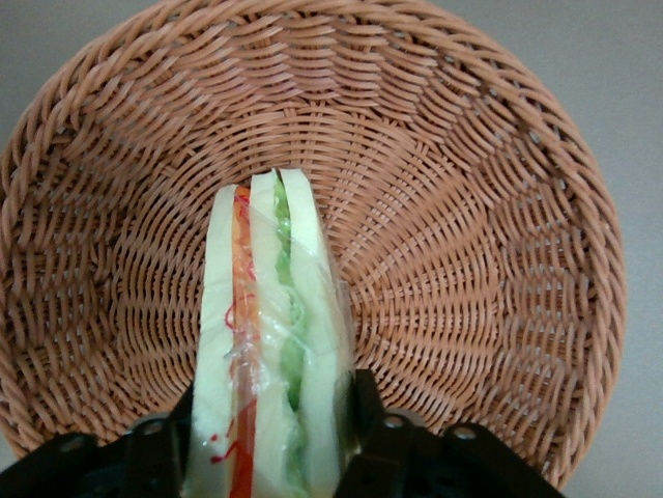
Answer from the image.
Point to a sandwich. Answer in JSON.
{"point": [271, 343]}
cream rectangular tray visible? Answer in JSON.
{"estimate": false}
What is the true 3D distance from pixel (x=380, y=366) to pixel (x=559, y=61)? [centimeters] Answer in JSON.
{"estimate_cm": 19.0}
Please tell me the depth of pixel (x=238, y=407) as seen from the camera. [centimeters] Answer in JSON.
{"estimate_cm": 12.6}
